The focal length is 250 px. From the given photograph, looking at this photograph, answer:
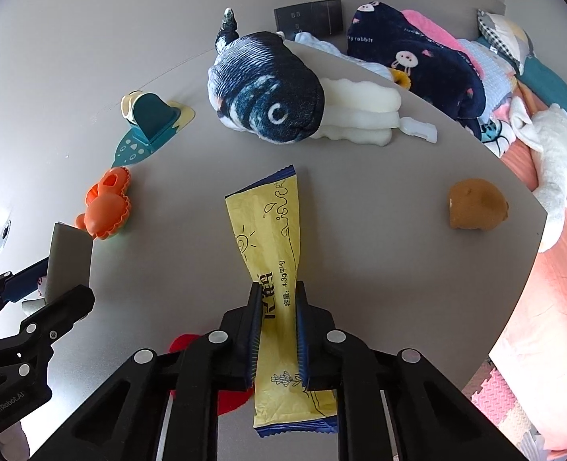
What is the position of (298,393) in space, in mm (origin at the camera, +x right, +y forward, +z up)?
(7, 94, -75)

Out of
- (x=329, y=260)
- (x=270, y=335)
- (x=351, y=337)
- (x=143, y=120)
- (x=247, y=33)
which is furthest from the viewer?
(x=247, y=33)

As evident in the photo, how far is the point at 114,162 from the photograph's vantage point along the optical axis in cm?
20.8

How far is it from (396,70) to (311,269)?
36.7 centimetres

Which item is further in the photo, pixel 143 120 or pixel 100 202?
pixel 143 120

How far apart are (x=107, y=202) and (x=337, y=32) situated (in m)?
0.550

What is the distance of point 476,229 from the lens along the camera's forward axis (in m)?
0.133

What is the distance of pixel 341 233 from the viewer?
145 millimetres

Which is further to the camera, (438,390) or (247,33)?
(247,33)

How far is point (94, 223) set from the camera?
0.460 ft

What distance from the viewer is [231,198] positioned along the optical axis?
147 mm

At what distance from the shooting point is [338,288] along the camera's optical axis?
131mm

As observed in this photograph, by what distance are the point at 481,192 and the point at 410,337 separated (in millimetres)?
94

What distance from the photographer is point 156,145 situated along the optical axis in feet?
0.678

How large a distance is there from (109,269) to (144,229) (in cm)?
4.3

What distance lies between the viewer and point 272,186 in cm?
14.0

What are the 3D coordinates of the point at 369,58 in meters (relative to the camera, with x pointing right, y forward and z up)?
(0.168, 0.363, 0.328)

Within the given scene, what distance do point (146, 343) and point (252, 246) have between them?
0.310 feet

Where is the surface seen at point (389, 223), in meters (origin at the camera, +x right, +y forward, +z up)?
(0.067, 0.144, 0.005)

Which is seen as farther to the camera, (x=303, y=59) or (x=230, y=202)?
(x=303, y=59)

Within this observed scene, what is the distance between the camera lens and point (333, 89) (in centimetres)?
16.0

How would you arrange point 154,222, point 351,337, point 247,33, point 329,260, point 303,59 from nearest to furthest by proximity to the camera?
point 351,337 < point 329,260 < point 154,222 < point 303,59 < point 247,33

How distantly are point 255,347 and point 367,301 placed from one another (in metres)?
0.072
